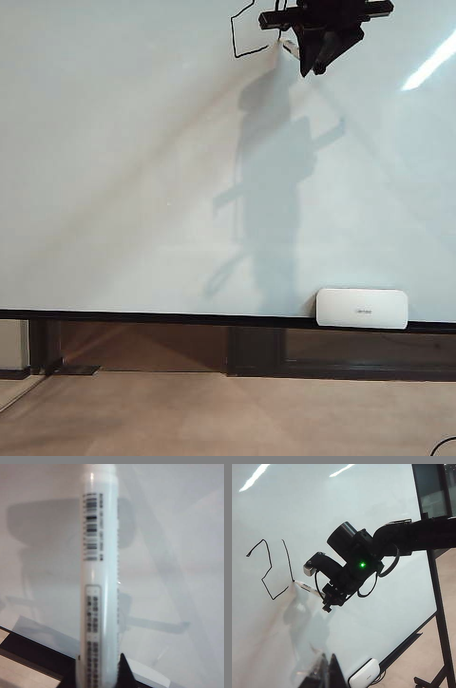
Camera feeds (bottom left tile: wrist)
Quick one: depth of the marker pen located at (99, 581)? Tell me briefly.
Looks like 8.2 cm.
Say which is nearer to the lens: the surface at (38, 657) or the surface at (97, 541). Tell me briefly.
The surface at (97, 541) is closer to the camera.
Say the depth of the surface at (33, 643). Tell me briefly.
Somewhere near 43.7 cm.
Camera distance of the surface at (69, 680)? Tell me briefly.
7.9 cm or so.
the surface at (101, 598) or the surface at (24, 658) nearer to camera
Tell me briefly.
The surface at (101, 598) sits closer.
How far away from the viewer does the surface at (19, 670) sit? Tell me briefly.
Somewhere near 102.0 cm.
